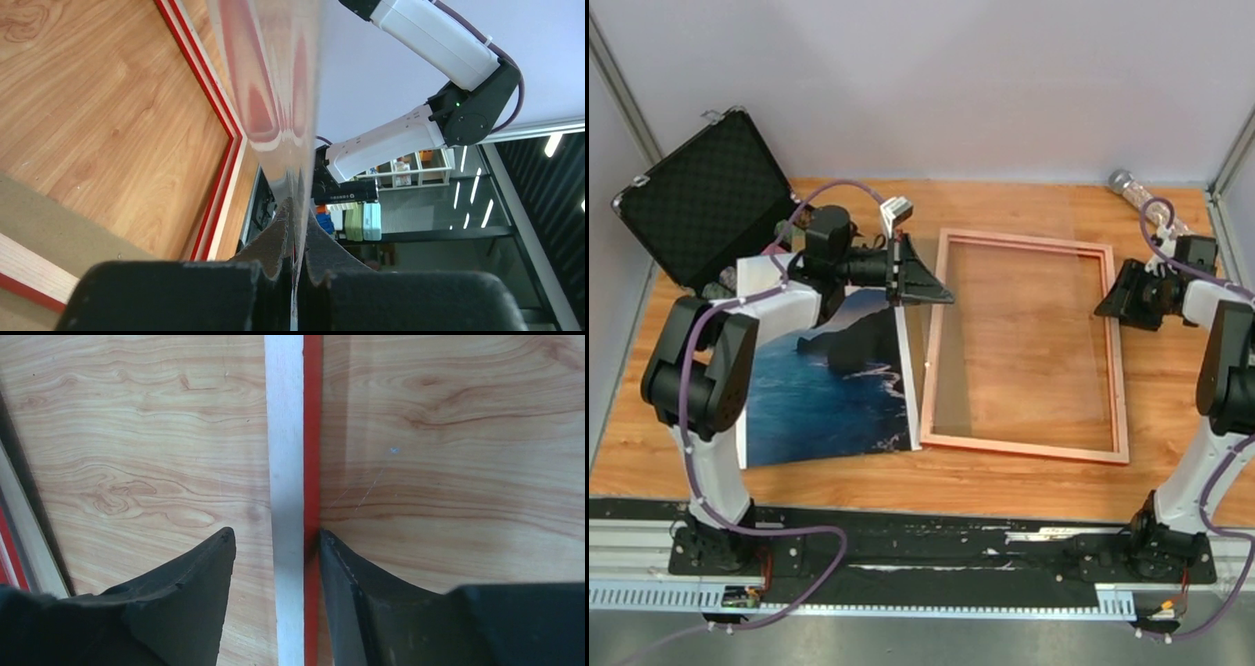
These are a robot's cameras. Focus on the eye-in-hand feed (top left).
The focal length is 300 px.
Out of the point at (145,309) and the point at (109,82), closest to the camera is the point at (145,309).
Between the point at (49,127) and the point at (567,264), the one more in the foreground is the point at (49,127).
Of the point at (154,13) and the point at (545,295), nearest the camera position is the point at (154,13).
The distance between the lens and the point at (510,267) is 142.8 inches.
